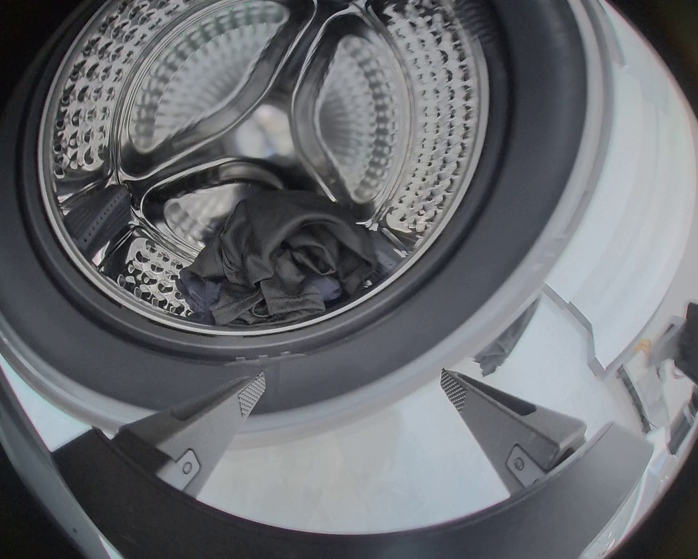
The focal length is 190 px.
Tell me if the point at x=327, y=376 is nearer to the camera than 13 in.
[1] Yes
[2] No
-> 1
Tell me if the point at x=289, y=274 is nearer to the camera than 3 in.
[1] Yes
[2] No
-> 2
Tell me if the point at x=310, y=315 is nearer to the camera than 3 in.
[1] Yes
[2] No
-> 2
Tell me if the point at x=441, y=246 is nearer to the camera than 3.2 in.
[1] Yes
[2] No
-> 2
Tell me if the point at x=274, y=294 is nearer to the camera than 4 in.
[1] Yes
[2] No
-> 2
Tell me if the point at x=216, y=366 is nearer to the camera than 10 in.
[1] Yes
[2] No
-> 1
